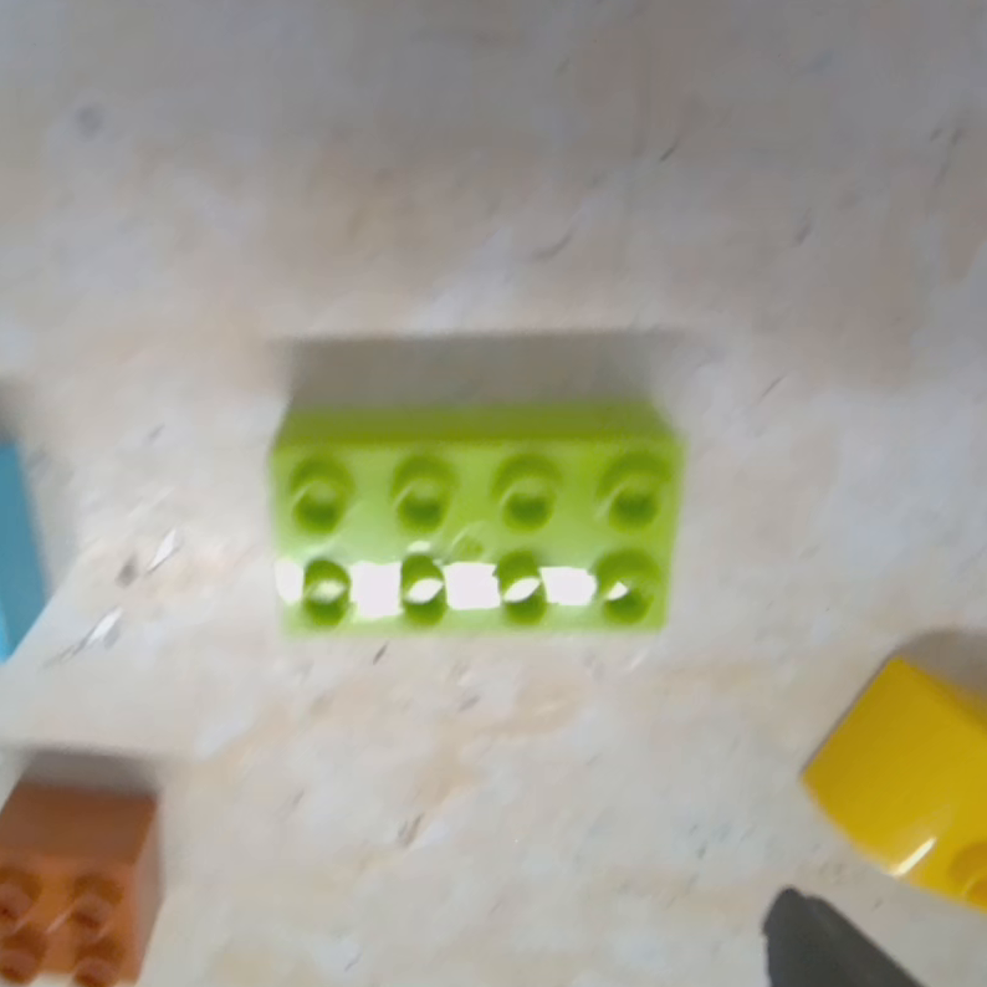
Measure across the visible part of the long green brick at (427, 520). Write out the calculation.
Real span ≈ 6.1 cm
Edge pixels: (274, 523), (677, 516)
Apparent span = √((677 - 274)² + (523 - 516)²) = 403 px
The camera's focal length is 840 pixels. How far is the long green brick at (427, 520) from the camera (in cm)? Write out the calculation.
Depth = focal length · real span / apparent span = 840 · 6.1 / 403 = 12.7 cm
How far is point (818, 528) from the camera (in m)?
0.151
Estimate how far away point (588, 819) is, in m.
0.180
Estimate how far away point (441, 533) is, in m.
0.131
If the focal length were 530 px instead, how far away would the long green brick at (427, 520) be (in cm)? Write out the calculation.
Depth = focal length · real span / apparent span = 530 · 6.1 / 403 = 8.0 cm
